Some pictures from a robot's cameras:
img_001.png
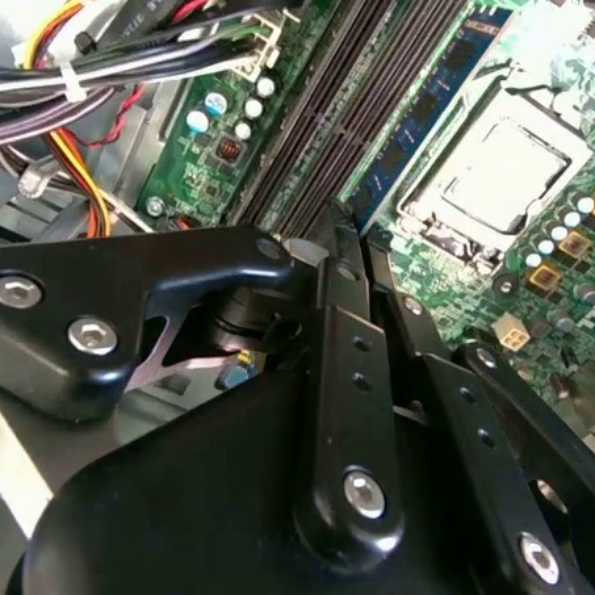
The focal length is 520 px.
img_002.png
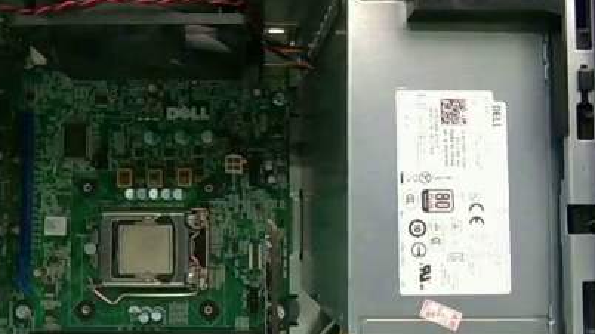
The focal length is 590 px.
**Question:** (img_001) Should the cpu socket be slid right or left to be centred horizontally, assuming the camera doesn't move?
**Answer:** left

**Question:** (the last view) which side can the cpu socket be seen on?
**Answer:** left

